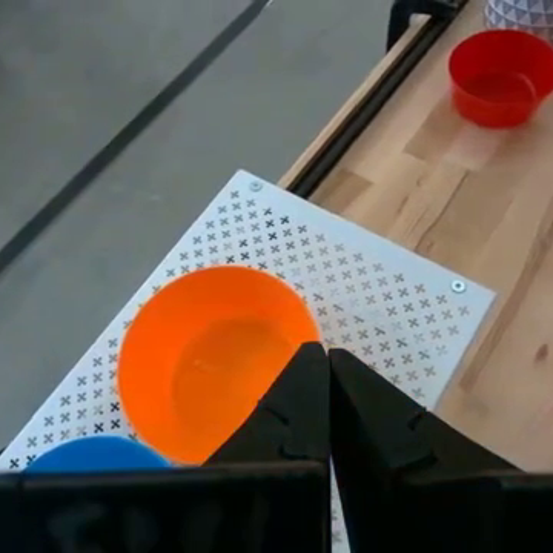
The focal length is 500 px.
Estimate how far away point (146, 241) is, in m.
1.57
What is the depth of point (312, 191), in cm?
55.1
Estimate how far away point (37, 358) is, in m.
1.44
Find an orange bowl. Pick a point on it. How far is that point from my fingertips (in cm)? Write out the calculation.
Where the fingertips would meet: at (333, 368), depth ≈ 11.0 cm
Orange bowl: at (218, 331), depth ≈ 33.9 cm
Ahead = object depth - fingertip depth = 33.9 - 11.0 = 22.9 cm
Right of the fingertips ≈ -5.6 cm
Down from the fingertips ≈ 1.5 cm
Distance = √(ahead² + right² + down²) = √(22.9² + (-5.6)² + 1.5²) = 23.6 cm
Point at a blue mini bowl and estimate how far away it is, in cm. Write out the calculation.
Location: (100, 453)
Opposite edges: (42, 454), (158, 454)
Span in the image = 158 - 42 = 116 px
Real span ≈ 6.4 cm
Depth = focal length · real span / span in the image = 500 · 6.4 / 116 = 27.6 cm
